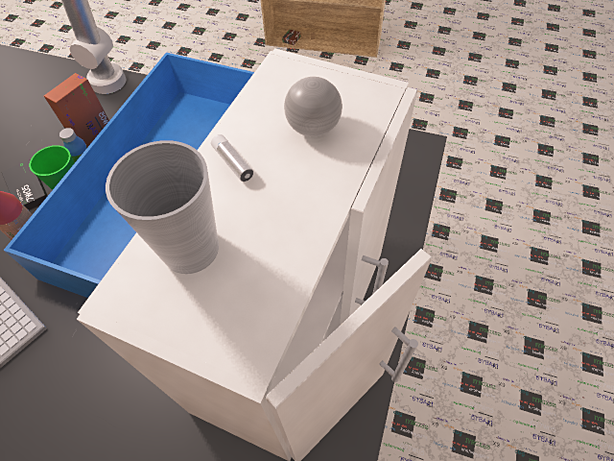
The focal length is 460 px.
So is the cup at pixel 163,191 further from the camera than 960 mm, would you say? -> no
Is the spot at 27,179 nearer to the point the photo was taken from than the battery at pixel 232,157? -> no
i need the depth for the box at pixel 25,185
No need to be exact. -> 1045 mm
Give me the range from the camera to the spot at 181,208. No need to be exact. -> 352 mm
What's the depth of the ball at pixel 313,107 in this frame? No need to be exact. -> 492 mm
